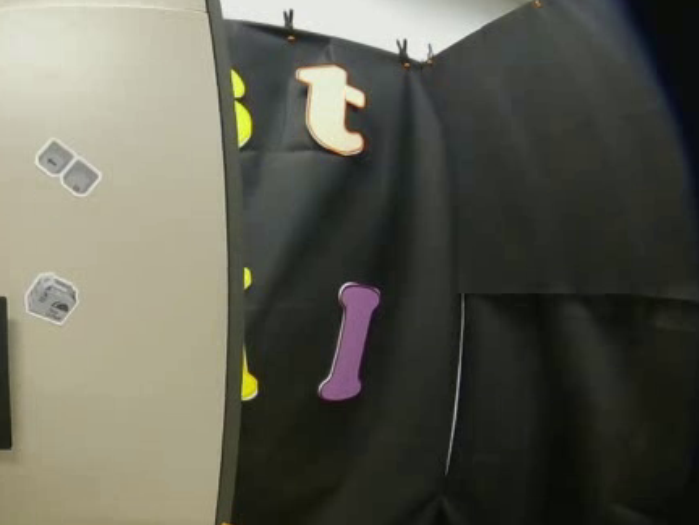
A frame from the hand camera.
From the camera, how far is point (148, 386)? Report lengths in inches. Reply in plain English.
It's roughly 15.3 inches from the lens.
How much distance separates the camera from point (445, 475)? Report lengths in inches. Reply in plain English.
Around 51.6 inches.
Tell which is farther away: point (2, 38) or point (427, 162). Reply in plain English.
Point (427, 162) lies farther out.
Along the viewing direction, how far away is point (292, 52)? Report lengths in inches. Reply in plain English.
I'd say 47.0 inches.
What's the z-distance of point (102, 183) from the camera? Report lengths in inches. Reply in plain English.
15.1 inches or so.
Would point (102, 446) be more than 8.2 inches from the camera in this shot? True or false?
true
What's the length of the vector from point (445, 475) to point (2, 38)? Report lengths in inches. Reply in plain English.
They're about 58.3 inches apart.
